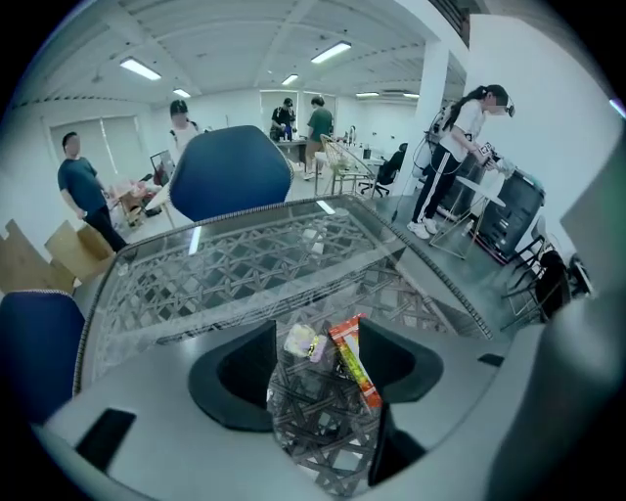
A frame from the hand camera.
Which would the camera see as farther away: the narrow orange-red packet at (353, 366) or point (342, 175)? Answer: Point (342, 175)
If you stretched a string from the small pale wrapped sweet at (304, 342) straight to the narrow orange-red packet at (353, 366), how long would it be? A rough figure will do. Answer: Approximately 5 centimeters
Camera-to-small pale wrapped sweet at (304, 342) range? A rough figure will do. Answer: Approximately 12 centimeters
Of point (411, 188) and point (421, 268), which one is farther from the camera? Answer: Point (411, 188)
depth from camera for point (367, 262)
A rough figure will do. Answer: Approximately 22 centimeters
